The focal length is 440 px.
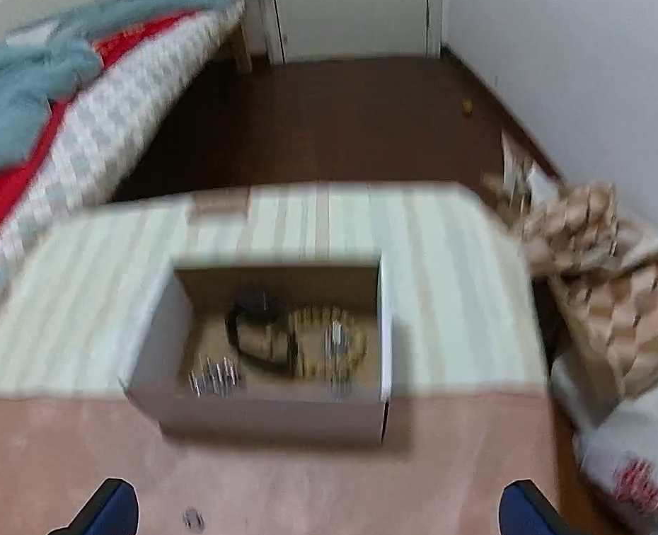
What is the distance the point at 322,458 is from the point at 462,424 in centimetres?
11.0

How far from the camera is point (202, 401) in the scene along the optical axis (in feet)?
0.914

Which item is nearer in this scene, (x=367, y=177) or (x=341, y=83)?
(x=367, y=177)

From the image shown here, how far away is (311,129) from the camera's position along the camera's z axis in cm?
162.1

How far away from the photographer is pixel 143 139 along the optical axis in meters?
0.807

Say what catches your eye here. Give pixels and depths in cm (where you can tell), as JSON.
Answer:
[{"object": "black band", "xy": [253, 338]}, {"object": "wooden bead bracelet", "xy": [334, 342]}, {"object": "silver chain", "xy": [214, 377]}, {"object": "white cardboard box", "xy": [274, 420], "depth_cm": 29.1}]

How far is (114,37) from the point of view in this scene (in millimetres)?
1420

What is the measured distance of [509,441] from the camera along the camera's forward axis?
11.57 inches

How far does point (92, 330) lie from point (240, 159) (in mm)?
1190

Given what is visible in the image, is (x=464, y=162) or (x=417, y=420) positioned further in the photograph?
(x=464, y=162)

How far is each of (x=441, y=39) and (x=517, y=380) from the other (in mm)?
2403

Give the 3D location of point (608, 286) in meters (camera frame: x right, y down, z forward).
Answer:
(0.524, 0.009, 0.701)

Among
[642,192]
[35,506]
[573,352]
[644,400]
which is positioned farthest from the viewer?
[642,192]

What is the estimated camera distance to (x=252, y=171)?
143.7cm

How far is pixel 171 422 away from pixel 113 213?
34.8 centimetres

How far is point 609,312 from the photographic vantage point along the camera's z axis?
2.210ft

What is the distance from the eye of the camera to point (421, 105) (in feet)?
5.737

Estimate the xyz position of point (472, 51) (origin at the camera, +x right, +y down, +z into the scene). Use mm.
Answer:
(669, -1064, 1829)
